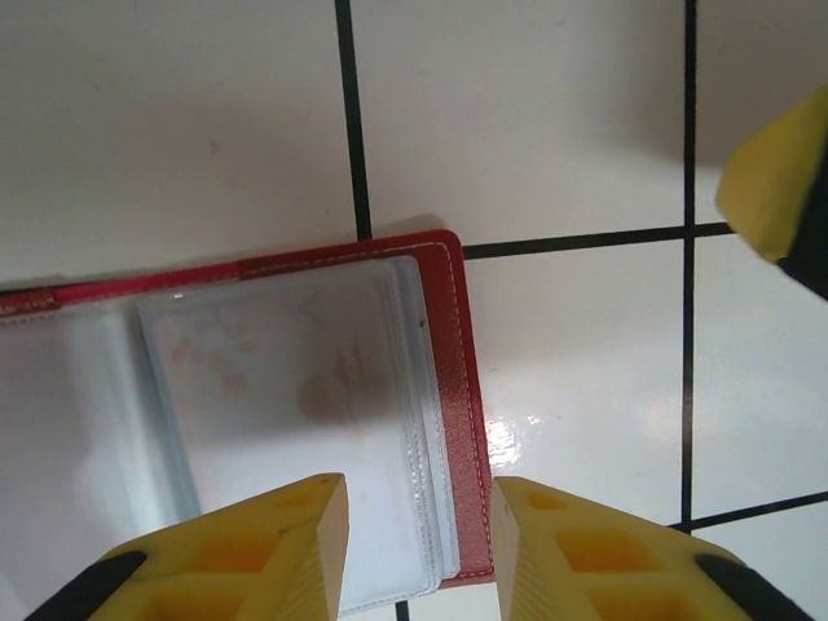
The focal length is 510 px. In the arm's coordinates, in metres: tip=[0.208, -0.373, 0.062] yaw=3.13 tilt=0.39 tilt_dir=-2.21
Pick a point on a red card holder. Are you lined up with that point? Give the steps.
Red card holder: at (466, 390)
Spot straight below the gripper: (378, 415)
Offset right in the image ≈ 0.025 m
Offset up in the image ≈ 0.006 m
Image right, in the arm's axes = (cos(yaw), sin(yaw)) = (cos(3.13), sin(3.13)) = (-1.000, 0.012)
Image up, in the arm's axes = (-sin(yaw), cos(yaw)) = (-0.012, -1.000)
Move = offset right × image right + offset up × image up = 0.025 × (-1.000, 0.012) + 0.006 × (-0.012, -1.000) = (-0.025, -0.006) m
Target = tip + move = (0.208, -0.373) + (-0.025, -0.006) = (0.183, -0.379) m
Distance to move = √((-0.025)² + (-0.006)²) = 0.026 m
Lined up (within 0.02 m)? 0.026 ≥ 0.02, so no
